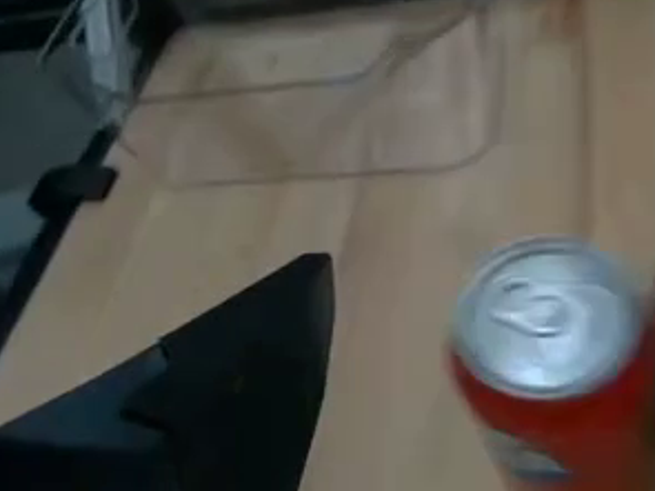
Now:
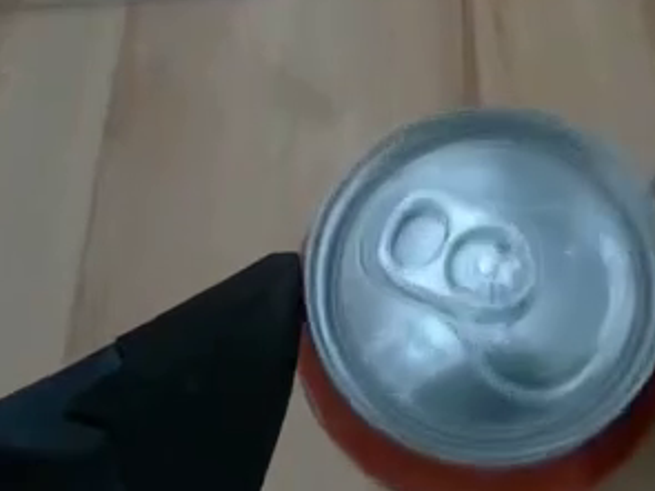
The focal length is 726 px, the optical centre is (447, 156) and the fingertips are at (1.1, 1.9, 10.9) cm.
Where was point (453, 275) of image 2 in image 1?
[529, 315]
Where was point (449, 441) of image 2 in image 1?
[524, 391]
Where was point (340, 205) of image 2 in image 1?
[474, 284]
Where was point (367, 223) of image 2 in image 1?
[489, 292]
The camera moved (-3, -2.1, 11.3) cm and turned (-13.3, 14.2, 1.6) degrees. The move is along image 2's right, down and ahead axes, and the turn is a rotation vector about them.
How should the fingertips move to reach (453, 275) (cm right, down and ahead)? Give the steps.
Same point in image 1: (529, 315)
Lens distortion: small
Corrected for the turn = (529, 315) rotated by (13.3, -14.2, -1.6) degrees = (350, 144)
Disparity in y = 144 - 275 = -131 px
Pixels from centre = 144 - 156 = -12 px
Depth = (focal length * move down - pixels from centre * move ahead) / disparity = (726 * (-2.1) - (-12) * 11.3) / (-131) = (-1524.6 - (-135.6)) / (-131) = -1389 / (-131) = 10.6 cm
Right of the camera = (x - centre x) * depth / focal length = (453 - 447) * 10.6 / 726 = 0.1 cm
Down from the camera = (y - centre y) * depth / focal length = (275 - 156) * 10.6 / 726 = 1.7 cm
Offset = (right, down, depth) - fingertips = (0.1, 1.7, 10.6) - (1.1, 1.9, 10.9) = (-1.0, -0.2, -0.3) cm
Would closing now pinch that exact spot? yes
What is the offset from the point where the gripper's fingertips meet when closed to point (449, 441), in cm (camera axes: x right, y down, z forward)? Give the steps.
Same point in image 1: (524, 391)
Lens distortion: small
Corrected for the turn = (524, 391) rotated by (13.3, -14.2, -1.6) degrees = (347, 215)
Disparity in y = 215 - 441 = -226 px
Pixels from centre = 215 - 156 = 59 px
Depth = (focal length * move down - pixels from centre * move ahead) / disparity = (726 * (-2.1) - 59 * 11.3) / (-226) = (-1524.6 - 666.7) / (-226) = -2191.3 / (-226) = 9.7 cm
Right of the camera = (x - centre x) * depth / focal length = (449 - 447) * 9.7 / 726 = 0.0 cm
Down from the camera = (y - centre y) * depth / focal length = (441 - 156) * 9.7 / 726 = 3.8 cm
Offset = (right, down, depth) - fingertips = (0.0, 3.8, 9.7) - (1.1, 1.9, 10.9) = (-1.1, 1.9, -1.2) cm
Would closing now pinch that exact spot? maybe
